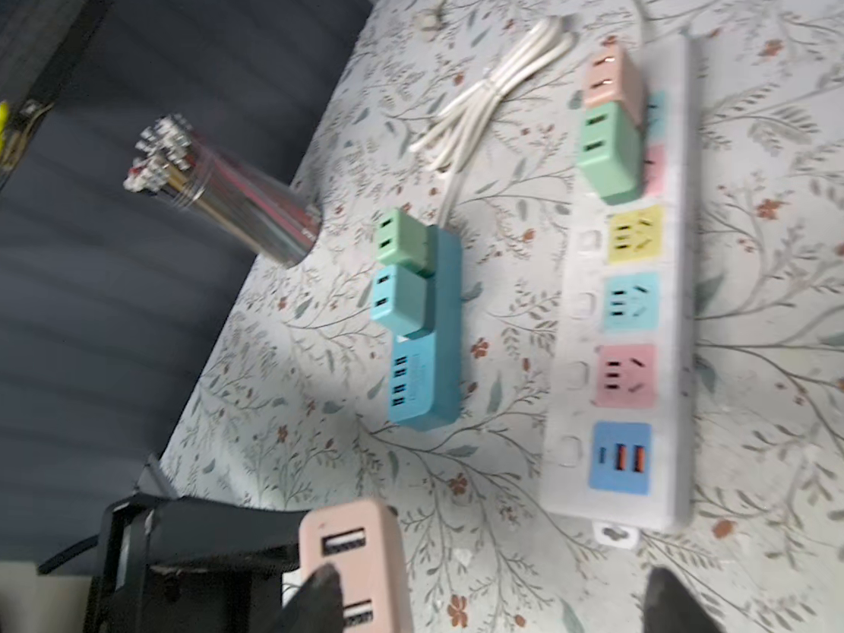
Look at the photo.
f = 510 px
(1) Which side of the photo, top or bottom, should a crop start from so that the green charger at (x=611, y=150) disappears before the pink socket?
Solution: top
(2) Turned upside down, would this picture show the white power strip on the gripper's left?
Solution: yes
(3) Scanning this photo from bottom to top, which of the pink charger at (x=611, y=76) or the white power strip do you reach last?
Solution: the pink charger
